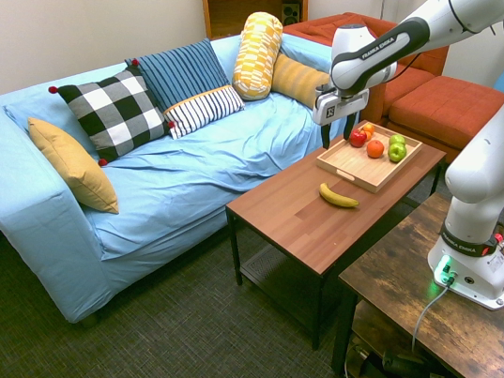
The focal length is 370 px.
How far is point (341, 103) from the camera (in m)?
1.042
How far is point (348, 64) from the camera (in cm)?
84.2
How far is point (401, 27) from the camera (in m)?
0.747
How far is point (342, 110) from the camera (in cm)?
105.4
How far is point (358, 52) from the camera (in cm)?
82.4
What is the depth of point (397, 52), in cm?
76.7
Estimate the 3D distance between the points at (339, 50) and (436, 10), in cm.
28.1
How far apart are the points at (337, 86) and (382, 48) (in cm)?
14.5
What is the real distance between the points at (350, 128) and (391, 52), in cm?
38.5
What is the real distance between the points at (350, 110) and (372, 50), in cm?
29.8
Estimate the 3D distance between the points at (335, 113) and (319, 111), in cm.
6.2
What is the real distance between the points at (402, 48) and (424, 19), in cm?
6.7
